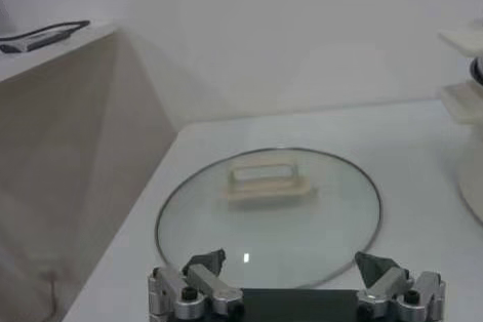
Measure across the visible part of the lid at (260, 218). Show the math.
Real span ≈ 27.7 cm
Edge pixels: (158, 218), (380, 218)
Span in pixels = 380 - 158 = 222 px
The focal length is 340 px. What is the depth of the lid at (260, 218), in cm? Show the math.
Depth = focal length · real span / span in pixels = 340 · 27.7 / 222 = 42.4 cm
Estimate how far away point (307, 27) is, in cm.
58.1
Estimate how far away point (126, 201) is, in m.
0.80
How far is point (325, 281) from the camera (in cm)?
32.8
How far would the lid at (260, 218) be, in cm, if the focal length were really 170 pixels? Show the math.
Depth = focal length · real span / span in pixels = 170 · 27.7 / 222 = 21.2 cm
